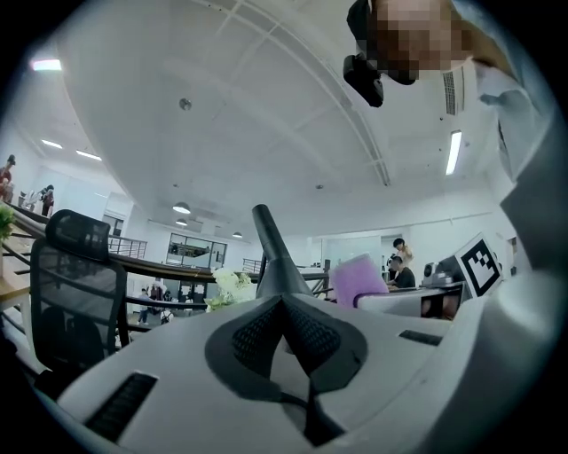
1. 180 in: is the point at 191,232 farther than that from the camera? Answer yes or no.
Yes
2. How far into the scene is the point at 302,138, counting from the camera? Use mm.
~2403 mm
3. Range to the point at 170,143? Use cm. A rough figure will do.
~213 cm
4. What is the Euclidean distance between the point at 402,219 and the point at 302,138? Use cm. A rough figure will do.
~320 cm
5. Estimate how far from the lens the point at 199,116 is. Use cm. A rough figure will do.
~177 cm
